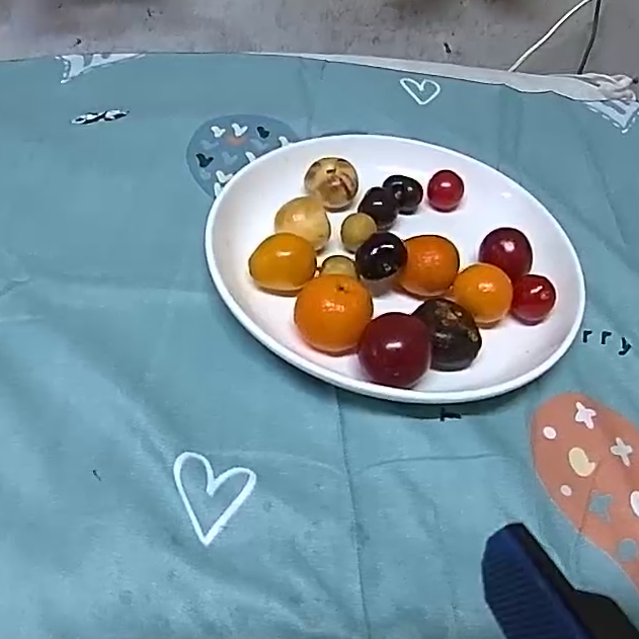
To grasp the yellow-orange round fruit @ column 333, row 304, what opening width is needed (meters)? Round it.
0.04 m.
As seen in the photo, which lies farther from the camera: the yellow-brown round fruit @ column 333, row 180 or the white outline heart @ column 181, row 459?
The yellow-brown round fruit.
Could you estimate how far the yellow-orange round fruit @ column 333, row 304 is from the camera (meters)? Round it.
0.34 m.
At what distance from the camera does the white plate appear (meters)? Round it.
0.36 m.
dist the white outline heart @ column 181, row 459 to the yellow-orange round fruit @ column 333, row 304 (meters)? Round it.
0.12 m.
